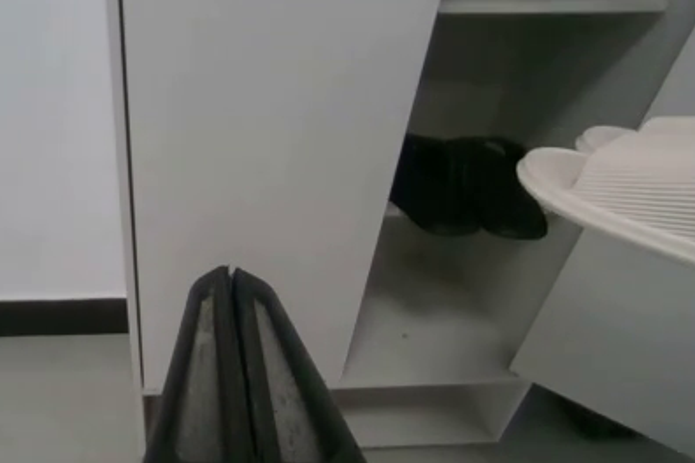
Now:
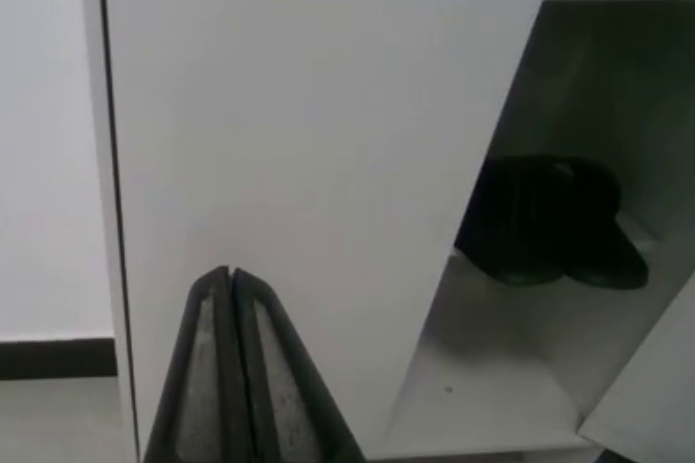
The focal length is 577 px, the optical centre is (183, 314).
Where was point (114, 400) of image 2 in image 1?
[125, 356]
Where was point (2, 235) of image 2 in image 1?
[30, 205]
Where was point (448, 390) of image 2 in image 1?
[403, 334]
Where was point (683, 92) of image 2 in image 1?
[577, 84]
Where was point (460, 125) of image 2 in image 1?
[384, 103]
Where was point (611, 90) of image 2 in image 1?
[532, 83]
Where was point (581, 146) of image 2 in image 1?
[512, 130]
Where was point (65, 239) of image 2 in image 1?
[83, 209]
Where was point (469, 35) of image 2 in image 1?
[384, 38]
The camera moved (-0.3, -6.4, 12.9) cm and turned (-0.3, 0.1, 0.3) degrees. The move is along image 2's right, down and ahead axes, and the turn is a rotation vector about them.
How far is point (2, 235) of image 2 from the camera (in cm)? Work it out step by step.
Same point in image 1: (30, 205)
Lens distortion: small
With the camera's turn undone = (30, 205) rotated by (0.3, -0.1, -0.3) degrees = (28, 203)
Disparity in y = 203 − 235 = -32 px
Pixels from centre = 203 − 314 = -111 px
Depth = (focal length × move down − pixels from centre × move ahead) / disparity = (577 × (-6.4) − (-111) × 12.9) / (-32) = (-3692.8 − (-1431.9)) / (-32) = -2260.9 / (-32) = 70.7 cm
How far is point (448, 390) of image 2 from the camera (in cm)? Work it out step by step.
Same point in image 1: (403, 334)
Lens distortion: small
With the camera's turn undone = (403, 334) rotated by (0.3, -0.1, -0.3) degrees = (402, 330)
Disparity in y = 330 − 390 = -60 px
Pixels from centre = 330 − 314 = 16 px
Depth = (focal length × move down − pixels from centre × move ahead) / disparity = (577 × (-6.4) − 16 × 12.9) / (-60) = (-3692.8 − 206.4) / (-60) = -3899.2 / (-60) = 65.0 cm
